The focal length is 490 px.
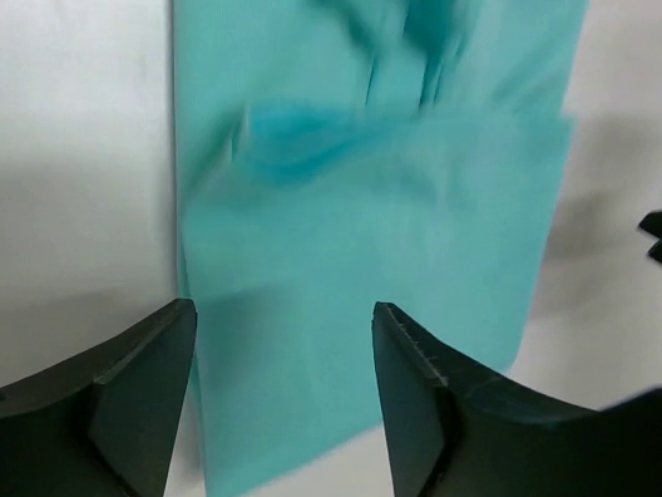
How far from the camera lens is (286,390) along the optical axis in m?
0.230

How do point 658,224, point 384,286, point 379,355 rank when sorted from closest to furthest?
point 379,355
point 384,286
point 658,224

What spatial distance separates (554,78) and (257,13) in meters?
0.194

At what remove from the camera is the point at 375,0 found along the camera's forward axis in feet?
0.676

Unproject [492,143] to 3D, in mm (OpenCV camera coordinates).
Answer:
(86, -56, 271)

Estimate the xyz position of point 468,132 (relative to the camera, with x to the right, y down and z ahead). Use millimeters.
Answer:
(70, -59, 257)

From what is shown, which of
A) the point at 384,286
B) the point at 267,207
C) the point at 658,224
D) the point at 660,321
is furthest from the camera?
the point at 660,321

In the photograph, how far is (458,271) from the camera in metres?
0.286

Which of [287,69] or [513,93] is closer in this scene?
[287,69]

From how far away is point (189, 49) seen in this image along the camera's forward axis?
0.550 ft

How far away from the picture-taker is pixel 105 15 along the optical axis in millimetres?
148

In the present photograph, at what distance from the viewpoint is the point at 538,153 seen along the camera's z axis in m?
0.297

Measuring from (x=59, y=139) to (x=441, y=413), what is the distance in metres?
0.139

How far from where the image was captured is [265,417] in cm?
22.6

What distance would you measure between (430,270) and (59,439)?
0.224m

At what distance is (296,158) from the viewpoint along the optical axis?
0.200 metres

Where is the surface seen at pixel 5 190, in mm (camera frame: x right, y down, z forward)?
(-100, -18, 145)

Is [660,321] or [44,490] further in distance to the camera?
[660,321]

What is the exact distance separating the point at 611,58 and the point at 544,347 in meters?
0.206

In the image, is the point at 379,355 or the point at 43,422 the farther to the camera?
the point at 379,355

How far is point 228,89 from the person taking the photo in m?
0.179

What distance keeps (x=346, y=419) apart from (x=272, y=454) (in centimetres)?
4.7
